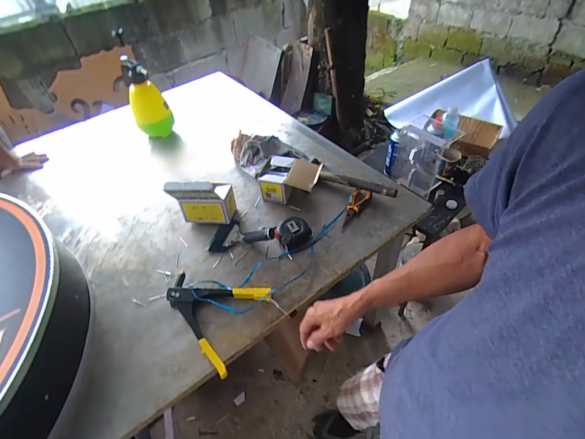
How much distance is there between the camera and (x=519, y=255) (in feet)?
0.802

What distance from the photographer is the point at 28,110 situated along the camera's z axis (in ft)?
5.635

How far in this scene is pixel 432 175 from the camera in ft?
3.749

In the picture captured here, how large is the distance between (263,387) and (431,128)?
47.22 inches

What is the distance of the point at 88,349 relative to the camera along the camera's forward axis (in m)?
0.694

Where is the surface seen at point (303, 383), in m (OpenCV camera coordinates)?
(0.046, 0.664, 1.325)

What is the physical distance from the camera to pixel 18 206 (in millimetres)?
767

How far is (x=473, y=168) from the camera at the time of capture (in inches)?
48.33

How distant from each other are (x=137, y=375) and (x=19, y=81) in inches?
69.01

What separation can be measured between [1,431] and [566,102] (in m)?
0.832

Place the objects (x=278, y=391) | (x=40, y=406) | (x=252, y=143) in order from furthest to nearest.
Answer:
(x=278, y=391), (x=252, y=143), (x=40, y=406)

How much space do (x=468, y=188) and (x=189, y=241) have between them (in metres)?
0.692

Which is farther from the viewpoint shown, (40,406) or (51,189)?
(51,189)

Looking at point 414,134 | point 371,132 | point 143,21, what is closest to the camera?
point 414,134

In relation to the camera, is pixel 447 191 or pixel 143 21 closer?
pixel 447 191

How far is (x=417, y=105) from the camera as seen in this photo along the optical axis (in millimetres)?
1520

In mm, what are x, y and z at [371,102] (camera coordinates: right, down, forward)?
(634, -945, 2638)

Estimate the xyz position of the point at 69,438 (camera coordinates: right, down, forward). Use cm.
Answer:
(-39.1, 38.5, 57.4)

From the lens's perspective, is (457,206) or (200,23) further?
(200,23)

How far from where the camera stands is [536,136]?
0.237 m

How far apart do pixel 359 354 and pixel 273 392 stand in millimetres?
382

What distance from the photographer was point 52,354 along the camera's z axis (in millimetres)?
580

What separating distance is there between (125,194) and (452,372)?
4.574 feet
